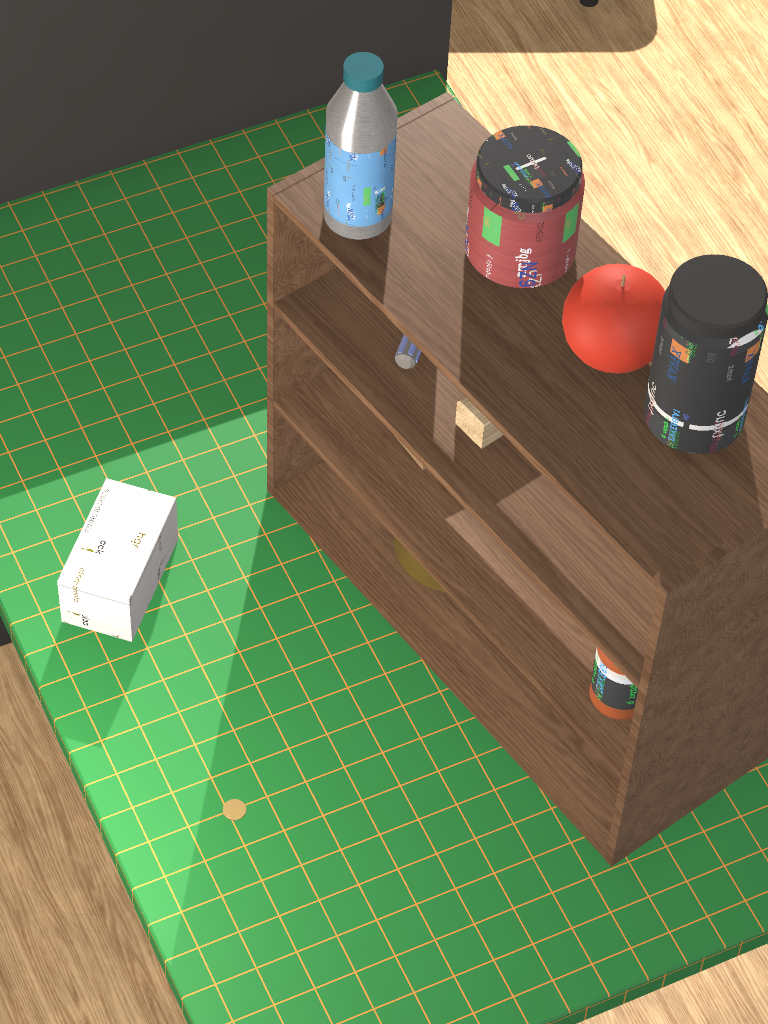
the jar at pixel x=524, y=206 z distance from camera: 208 cm
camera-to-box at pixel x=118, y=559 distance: 241 cm
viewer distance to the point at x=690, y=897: 231 cm
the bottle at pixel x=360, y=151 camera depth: 211 cm
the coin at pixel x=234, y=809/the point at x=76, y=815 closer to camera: the coin at pixel x=234, y=809
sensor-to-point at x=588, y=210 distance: 378 cm
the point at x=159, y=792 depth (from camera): 235 cm
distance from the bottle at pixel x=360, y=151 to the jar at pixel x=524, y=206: 13 cm
